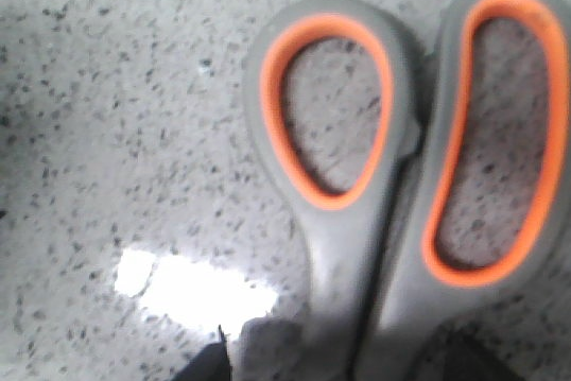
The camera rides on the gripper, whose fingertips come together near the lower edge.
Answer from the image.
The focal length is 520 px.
Input: How far sideways must you move the gripper to be aligned with the scissors handle at (426, 292) (cm)?
Output: 1.8 right
Input: Need the vertical delta between the gripper's pointing axis and the scissors handle at (426, 292) in gripper coordinates. Use cm.
Output: 1.8 up
